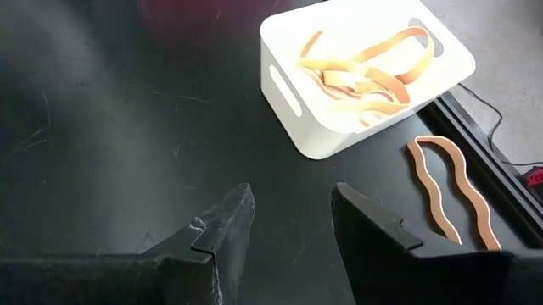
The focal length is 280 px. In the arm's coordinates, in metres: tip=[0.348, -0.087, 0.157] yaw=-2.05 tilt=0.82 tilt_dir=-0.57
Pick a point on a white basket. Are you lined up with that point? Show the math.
White basket: at (365, 71)
Spot straight below the gripper: (264, 249)
Gap right in the picture ≈ 0.115 m
Gap up in the picture ≈ 0.198 m
Picture right, in the arm's axes = (cos(yaw), sin(yaw)) = (cos(-2.05), sin(-2.05)) = (-0.461, -0.887)
Picture up, in the arm's axes = (-sin(yaw), cos(yaw)) = (0.887, -0.461)
Move = gap right × picture right + gap up × picture up = 0.115 × (-0.461, -0.887) + 0.198 × (0.887, -0.461) = (0.123, -0.193) m
New position = tip + move = (0.348, -0.087) + (0.123, -0.193) = (0.471, -0.280) m
Length of the move = √(0.123² + (-0.193)²) = 0.229 m
Lined up (within 0.02 m)? 0.229 ≥ 0.02, so no
